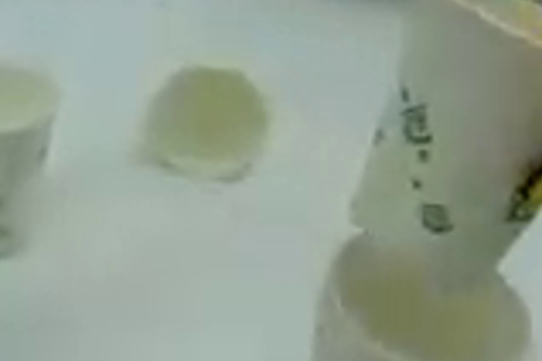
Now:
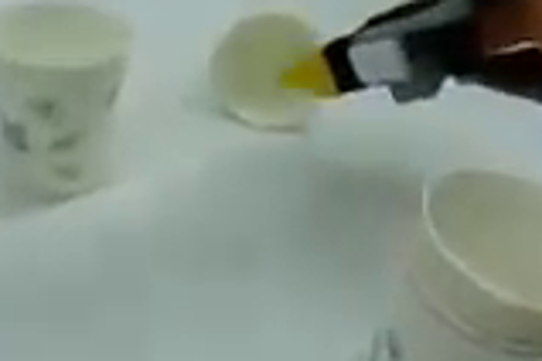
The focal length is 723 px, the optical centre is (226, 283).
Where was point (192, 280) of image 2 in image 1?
[126, 337]
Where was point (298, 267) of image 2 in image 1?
[234, 319]
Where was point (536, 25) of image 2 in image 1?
moved
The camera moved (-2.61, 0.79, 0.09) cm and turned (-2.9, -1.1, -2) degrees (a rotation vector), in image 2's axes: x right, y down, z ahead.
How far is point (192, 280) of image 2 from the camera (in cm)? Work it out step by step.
Match in image 1: (126, 337)
Lens distortion: small
Corrected for the turn = (126, 337) rotated by (2.9, 1.1, 2) degrees = (139, 297)
Parallax in x = 139 - 192 = -53 px
Pixels from centre = 139 - 226 = -87 px
Depth = (focal length * move right - pixels from centre * move ahead) / parallax = (723 * (-2.61) - (-87) * 0.09) / (-53) = (-1887.03 - (-7.83)) / (-53) = -1879.2 / (-53) = 35.5 cm
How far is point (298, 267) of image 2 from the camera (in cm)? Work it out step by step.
Match in image 1: (234, 319)
Lens distortion: small
Corrected for the turn = (234, 319) rotated by (2.9, 1.1, 2) degrees = (247, 283)
Parallax in x = 247 - 298 = -51 px
Pixels from centre = 247 - 226 = 21 px
Depth = (focal length * move right - pixels from centre * move ahead) / parallax = (723 * (-2.61) - 21 * 0.09) / (-51) = (-1887.03 - 1.89) / (-51) = -1888.92 / (-51) = 37.0 cm
